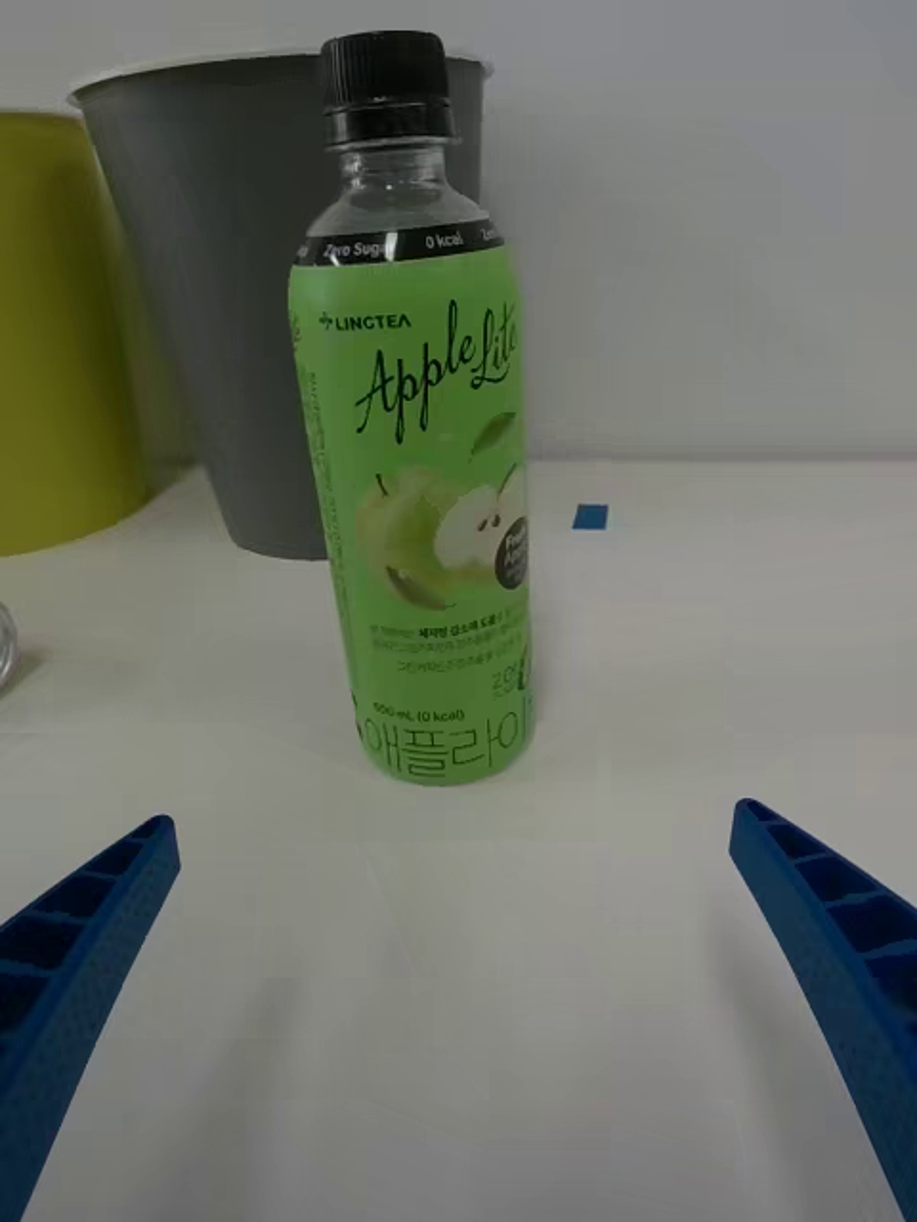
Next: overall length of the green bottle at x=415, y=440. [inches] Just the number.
8.1
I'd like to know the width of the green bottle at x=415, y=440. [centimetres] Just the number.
6.0
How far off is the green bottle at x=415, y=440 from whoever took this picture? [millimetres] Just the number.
191
